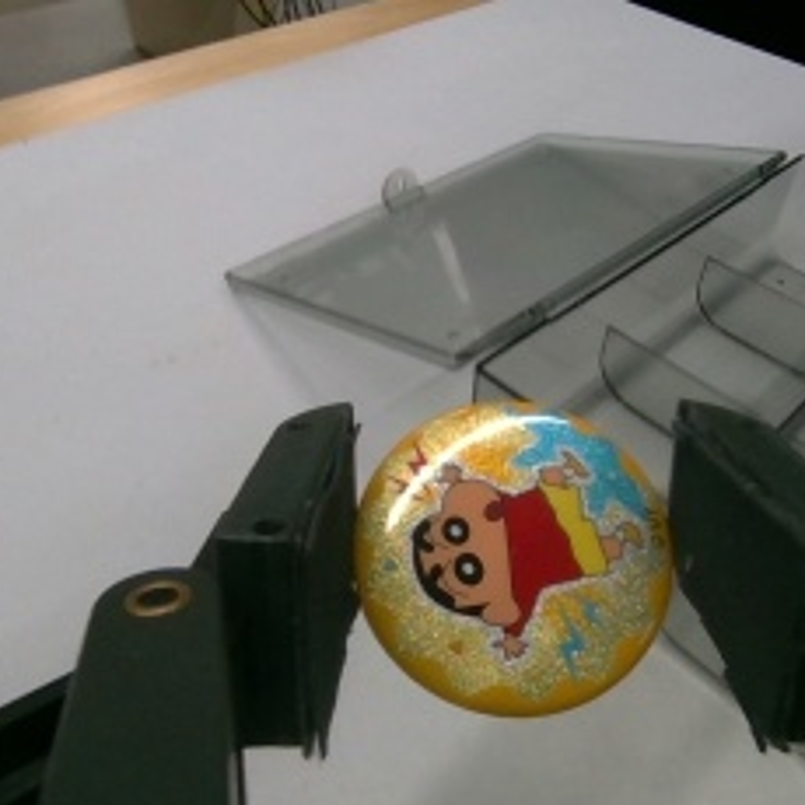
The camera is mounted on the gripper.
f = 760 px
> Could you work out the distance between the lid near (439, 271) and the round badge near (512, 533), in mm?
They're about 219 mm apart.
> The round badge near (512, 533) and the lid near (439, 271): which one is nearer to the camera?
The round badge sits closer.
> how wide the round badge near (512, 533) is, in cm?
The round badge near (512, 533): about 3.7 cm.
